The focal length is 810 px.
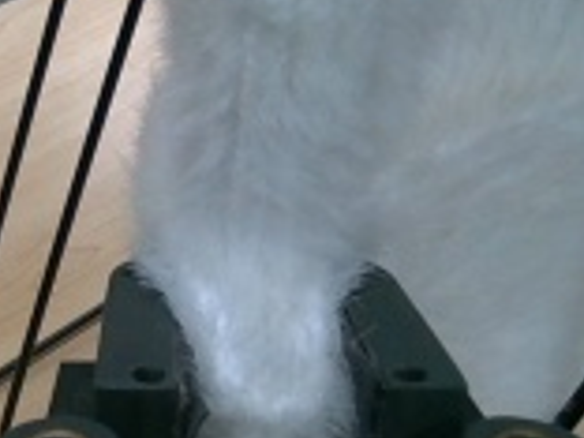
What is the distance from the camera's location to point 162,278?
0.095 m

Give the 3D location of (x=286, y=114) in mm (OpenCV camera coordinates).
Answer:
(-1, -11, 91)

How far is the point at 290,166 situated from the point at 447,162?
2.7 centimetres

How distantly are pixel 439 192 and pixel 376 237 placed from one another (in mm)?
13

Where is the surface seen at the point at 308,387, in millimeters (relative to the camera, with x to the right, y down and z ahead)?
(2, 18, 88)

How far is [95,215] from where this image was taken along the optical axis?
13.03 inches

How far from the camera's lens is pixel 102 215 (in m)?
0.332

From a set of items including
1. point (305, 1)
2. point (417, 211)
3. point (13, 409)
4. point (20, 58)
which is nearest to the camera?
point (305, 1)

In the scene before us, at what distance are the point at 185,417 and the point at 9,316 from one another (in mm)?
231

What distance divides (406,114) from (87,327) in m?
0.214

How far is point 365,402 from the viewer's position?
83 millimetres

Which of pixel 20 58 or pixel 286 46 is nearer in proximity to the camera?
pixel 286 46

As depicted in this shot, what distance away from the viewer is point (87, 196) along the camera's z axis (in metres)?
0.339

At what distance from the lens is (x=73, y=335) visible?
0.285 metres

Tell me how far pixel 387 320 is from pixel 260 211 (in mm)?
19

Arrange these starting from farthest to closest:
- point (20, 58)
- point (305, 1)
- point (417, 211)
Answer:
point (20, 58), point (417, 211), point (305, 1)

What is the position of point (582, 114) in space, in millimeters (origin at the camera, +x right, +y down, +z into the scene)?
(40, -15, 124)

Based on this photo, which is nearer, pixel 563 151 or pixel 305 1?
pixel 305 1

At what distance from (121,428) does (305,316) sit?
28mm

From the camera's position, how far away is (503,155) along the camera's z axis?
4.70 inches

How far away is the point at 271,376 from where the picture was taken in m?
0.089

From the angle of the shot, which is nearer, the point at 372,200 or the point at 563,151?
the point at 372,200

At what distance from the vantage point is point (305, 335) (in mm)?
93
